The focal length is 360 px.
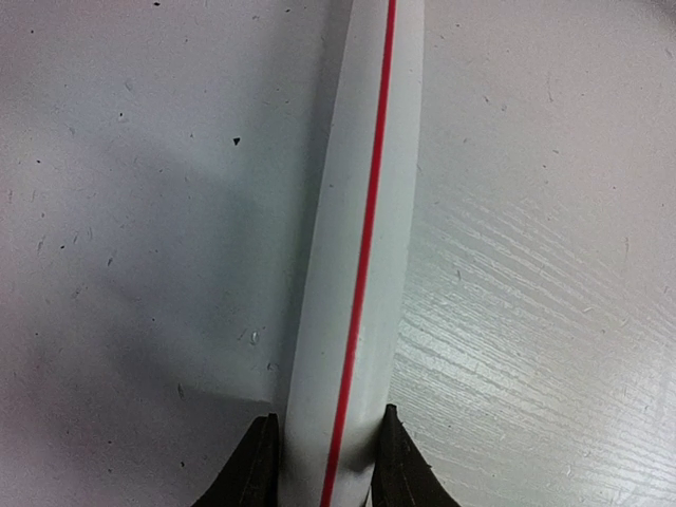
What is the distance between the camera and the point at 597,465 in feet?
0.311

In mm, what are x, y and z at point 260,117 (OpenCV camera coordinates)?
(-23, -42, 112)

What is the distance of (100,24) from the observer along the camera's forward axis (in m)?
0.119

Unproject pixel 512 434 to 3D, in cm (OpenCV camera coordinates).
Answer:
(6.1, 6.2, 9.7)

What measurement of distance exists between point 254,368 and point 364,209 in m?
0.056

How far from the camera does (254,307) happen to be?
10.3cm

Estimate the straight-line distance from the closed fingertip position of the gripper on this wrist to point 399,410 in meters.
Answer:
0.022

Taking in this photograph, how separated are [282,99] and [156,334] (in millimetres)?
86

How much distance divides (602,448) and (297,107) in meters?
0.171

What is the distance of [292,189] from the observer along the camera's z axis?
108 millimetres

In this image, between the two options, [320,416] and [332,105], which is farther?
[332,105]

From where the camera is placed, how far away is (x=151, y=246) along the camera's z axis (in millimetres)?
105

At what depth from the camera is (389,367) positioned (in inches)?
3.81

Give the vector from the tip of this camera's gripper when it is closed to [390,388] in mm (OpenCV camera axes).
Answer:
(18, -10, 6)

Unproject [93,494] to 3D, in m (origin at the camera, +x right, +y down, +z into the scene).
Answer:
(-0.086, 0.091, 0.090)

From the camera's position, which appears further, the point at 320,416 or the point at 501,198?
the point at 501,198

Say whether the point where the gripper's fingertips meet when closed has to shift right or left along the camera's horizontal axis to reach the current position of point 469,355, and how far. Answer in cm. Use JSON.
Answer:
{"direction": "right", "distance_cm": 4.3}

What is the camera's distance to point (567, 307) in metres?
0.104

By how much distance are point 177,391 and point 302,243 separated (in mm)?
60

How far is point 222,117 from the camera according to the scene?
0.112m

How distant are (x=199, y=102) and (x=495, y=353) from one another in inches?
5.06

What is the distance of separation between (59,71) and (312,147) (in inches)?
4.83

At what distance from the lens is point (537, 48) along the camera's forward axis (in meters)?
0.120

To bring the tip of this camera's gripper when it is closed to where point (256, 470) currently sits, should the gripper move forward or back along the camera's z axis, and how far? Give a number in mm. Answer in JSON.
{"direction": "back", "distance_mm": 25}
